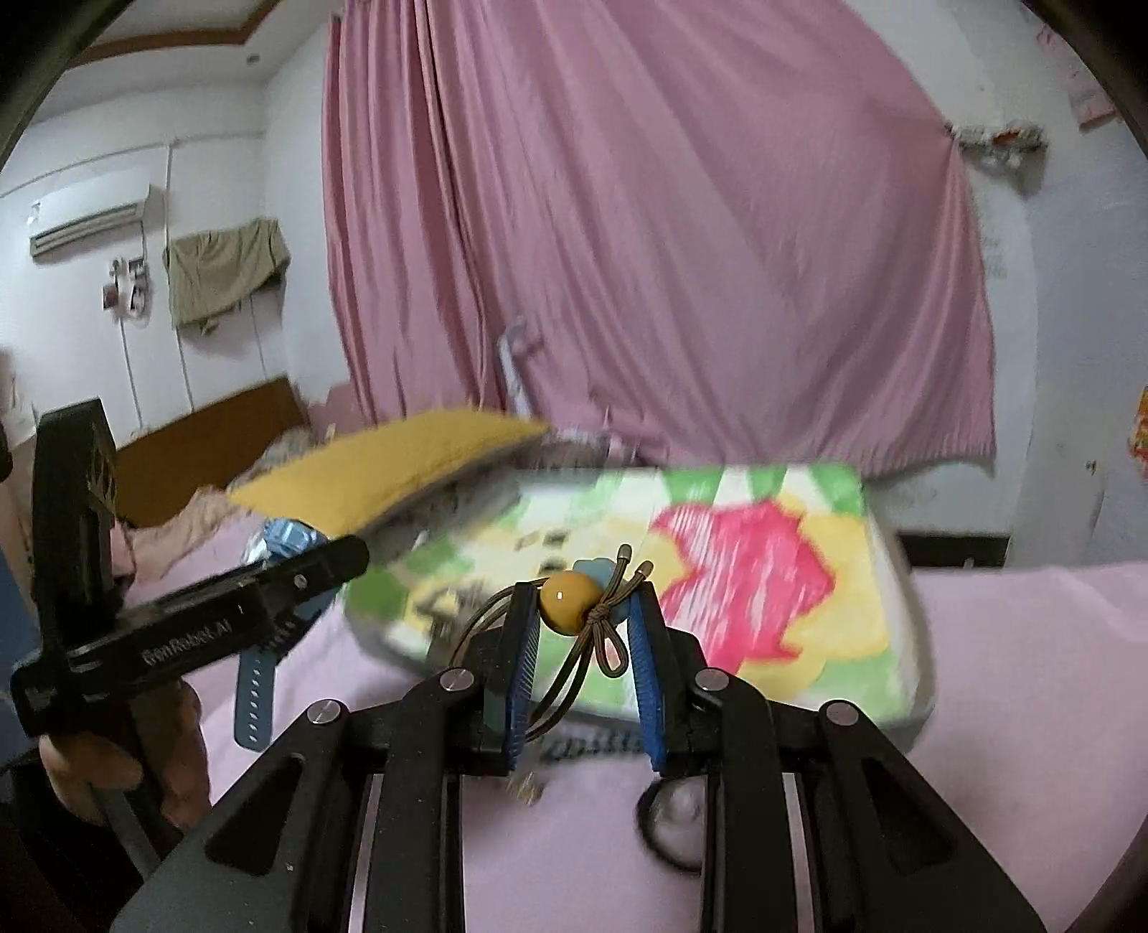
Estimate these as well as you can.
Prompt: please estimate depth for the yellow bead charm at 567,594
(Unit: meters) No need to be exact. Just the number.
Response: 0.11

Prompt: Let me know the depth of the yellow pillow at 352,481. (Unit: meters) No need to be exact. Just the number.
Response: 0.63

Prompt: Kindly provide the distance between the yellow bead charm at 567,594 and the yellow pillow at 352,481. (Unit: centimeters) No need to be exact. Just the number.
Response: 62

